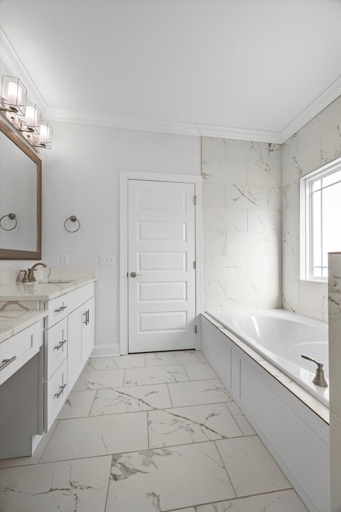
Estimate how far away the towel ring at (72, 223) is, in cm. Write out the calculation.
Edge pixels: (72, 215), (72, 233)
Real span ~ 19.0 cm
Span in the image = 233 - 215 = 18 px
Focal length ~ 230 px
Depth = focal length * real span / span in the image = 230 * 19.0 / 18 = 242.8 cm
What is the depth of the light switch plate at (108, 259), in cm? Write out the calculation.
Edge pixels: (99, 260), (114, 260)
Real span ~ 16.8 cm
Span in the image = 114 - 99 = 15 px
Depth = focal length * real span / span in the image = 230 * 16.8 / 15 = 257.6 cm
